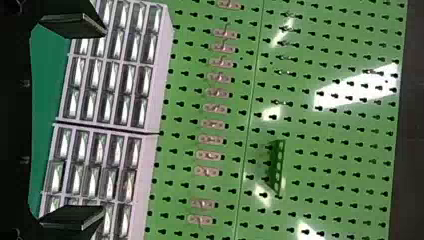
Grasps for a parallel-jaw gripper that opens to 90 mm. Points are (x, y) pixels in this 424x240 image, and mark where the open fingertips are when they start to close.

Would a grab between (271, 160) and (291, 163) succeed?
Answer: Yes

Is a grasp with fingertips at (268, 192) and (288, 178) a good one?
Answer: Yes

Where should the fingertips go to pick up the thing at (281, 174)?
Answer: [[270, 163], [291, 170]]

